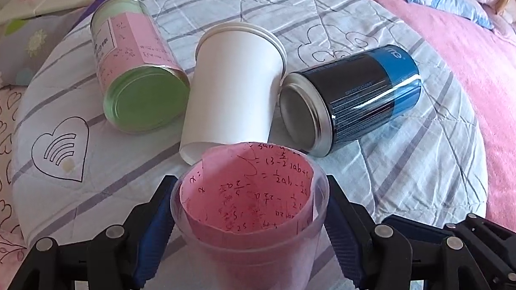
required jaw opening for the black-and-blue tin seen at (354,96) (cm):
6
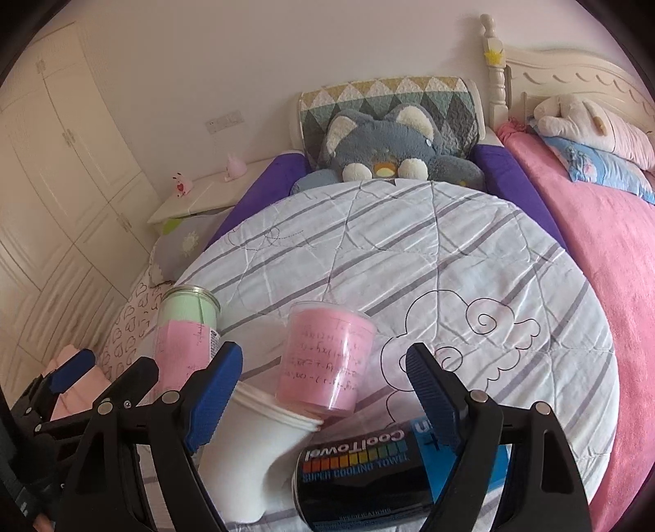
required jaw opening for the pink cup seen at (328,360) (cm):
6
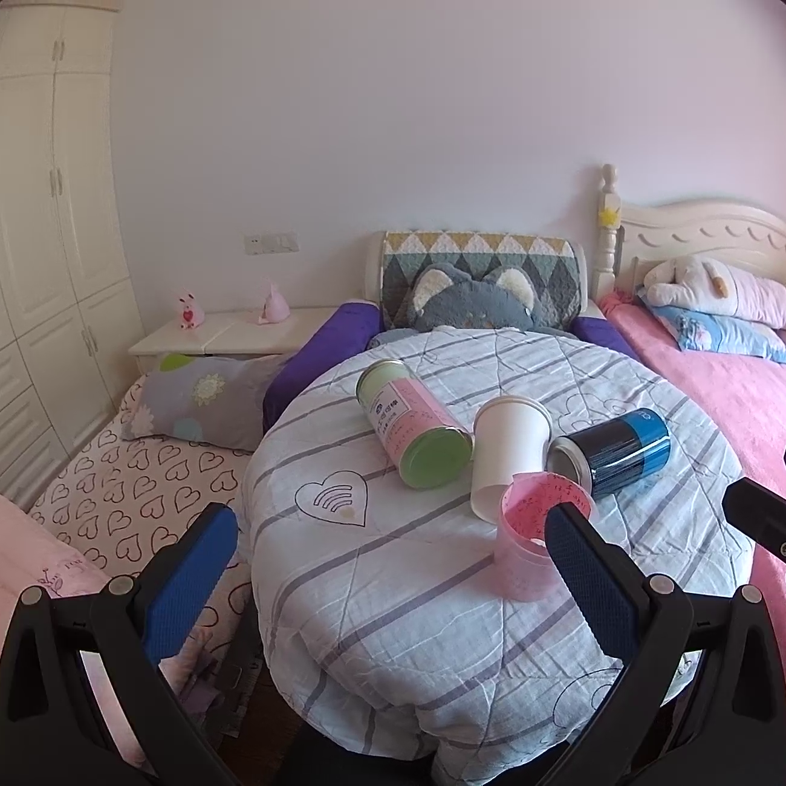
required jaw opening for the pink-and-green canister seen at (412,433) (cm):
6
